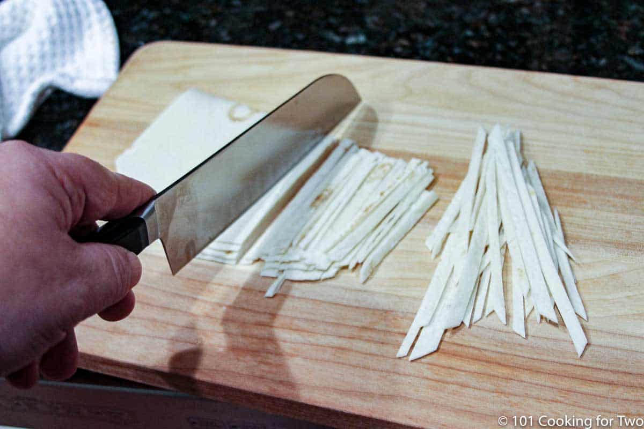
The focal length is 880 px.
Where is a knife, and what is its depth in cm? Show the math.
Pixel: (233, 175)
Opposite edges: (131, 250), (353, 86)
Size in pixels = sqrt((353 - 131)**2 + (250 - 86)**2) = 276 px
Real size ~ 19.1 cm
Distance = focal length * real size / size in pixels = 880 * 19.1 / 276 = 60.9 cm
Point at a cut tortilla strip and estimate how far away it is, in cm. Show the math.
Pixel: (547, 264)
Opposite edges: (509, 150), (580, 355)
Size in pixels = sqrt((580 - 509)**2 + (355 - 150)**2) = 217 px
Real size ~ 14.1 cm
Distance = focal length * real size / size in pixels = 880 * 14.1 / 217 = 57.2 cm
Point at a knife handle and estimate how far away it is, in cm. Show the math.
Pixel: (129, 229)
Opposite edges: (79, 241), (155, 221)
Size in pixels = sqrt((155 - 79)**2 + (241 - 221)**2) = 79 px
Real size ~ 4.7 cm
Distance = focal length * real size / size in pixels = 880 * 4.7 / 79 = 52.4 cm
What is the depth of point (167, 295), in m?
0.611
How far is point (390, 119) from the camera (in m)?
0.707
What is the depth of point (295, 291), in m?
0.599
